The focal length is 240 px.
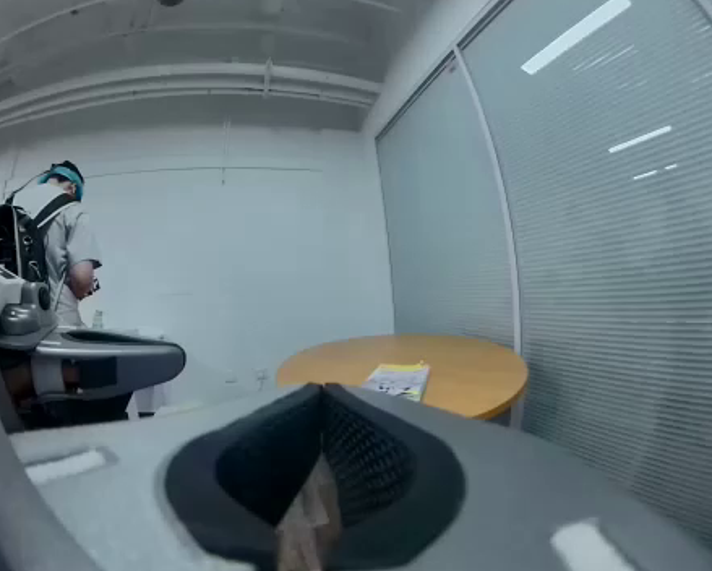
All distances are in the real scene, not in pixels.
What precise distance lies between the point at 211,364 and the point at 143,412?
29.60 inches

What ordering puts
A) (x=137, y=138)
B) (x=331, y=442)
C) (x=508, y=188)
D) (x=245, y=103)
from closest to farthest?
(x=331, y=442), (x=508, y=188), (x=137, y=138), (x=245, y=103)

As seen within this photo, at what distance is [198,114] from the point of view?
5.723ft

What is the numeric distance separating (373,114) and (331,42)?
37.91 inches

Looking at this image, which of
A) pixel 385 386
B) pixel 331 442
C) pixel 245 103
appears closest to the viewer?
pixel 331 442

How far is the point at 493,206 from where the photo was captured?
3.762ft

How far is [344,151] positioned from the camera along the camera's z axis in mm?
2311

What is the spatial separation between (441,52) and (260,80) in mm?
1460

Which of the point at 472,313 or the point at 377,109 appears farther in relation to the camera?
the point at 377,109

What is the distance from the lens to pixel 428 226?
5.298ft

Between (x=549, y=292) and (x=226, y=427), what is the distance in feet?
3.991

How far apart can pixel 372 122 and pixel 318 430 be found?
8.605ft

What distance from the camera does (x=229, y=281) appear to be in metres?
1.815

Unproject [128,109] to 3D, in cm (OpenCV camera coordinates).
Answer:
(-222.9, -173.0, 144.5)

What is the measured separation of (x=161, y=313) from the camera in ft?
5.211

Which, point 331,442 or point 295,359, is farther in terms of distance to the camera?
point 295,359

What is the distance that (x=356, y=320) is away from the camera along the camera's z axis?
7.144 ft

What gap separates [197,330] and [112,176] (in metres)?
1.618

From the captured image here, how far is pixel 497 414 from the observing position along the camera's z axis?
0.578 m

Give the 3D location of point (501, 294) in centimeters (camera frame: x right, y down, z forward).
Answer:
(72.8, 5.4, 115.4)

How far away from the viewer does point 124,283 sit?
1.467 meters

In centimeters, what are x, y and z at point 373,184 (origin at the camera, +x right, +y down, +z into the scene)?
(18.2, -95.1, 219.4)

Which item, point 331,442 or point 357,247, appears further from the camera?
point 357,247
